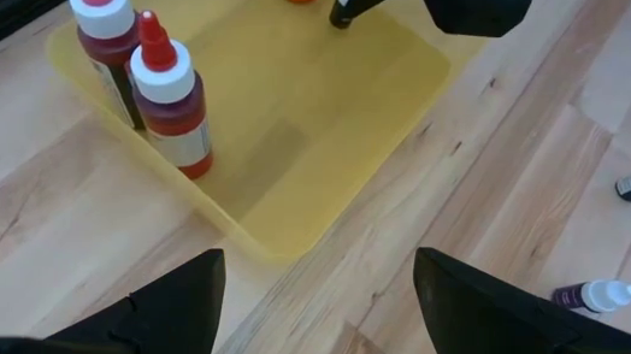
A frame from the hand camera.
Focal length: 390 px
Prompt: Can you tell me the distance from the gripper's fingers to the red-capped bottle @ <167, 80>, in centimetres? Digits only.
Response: 11.1

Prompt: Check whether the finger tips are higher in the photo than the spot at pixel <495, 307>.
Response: yes

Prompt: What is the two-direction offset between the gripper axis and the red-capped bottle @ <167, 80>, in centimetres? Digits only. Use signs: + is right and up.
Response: -6.2, 4.7

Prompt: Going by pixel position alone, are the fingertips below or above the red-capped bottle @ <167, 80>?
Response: below

